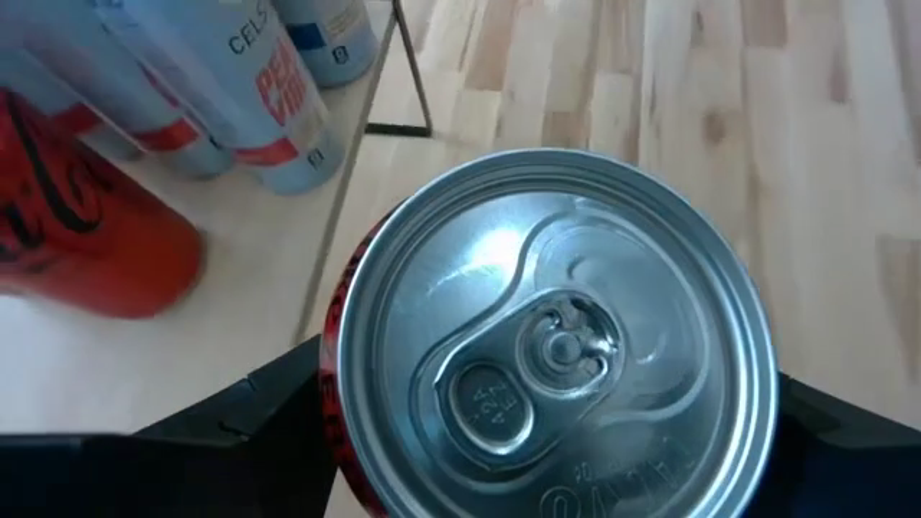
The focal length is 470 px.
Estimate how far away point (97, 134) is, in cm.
26.4
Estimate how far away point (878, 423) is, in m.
0.062
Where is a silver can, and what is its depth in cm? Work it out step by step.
Location: (549, 364)
Opposite edges: (324, 333), (769, 333)
Size in the image = 769 − 324 = 445 px
Real size ≈ 6.3 cm
Depth = focal length × real size ÷ size in the image = 470 × 6.3 ÷ 445 = 6.7 cm
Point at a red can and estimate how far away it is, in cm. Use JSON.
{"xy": [101, 249], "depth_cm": 19.3}
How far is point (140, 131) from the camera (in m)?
0.231
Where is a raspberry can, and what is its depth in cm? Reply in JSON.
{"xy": [216, 45], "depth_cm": 17.1}
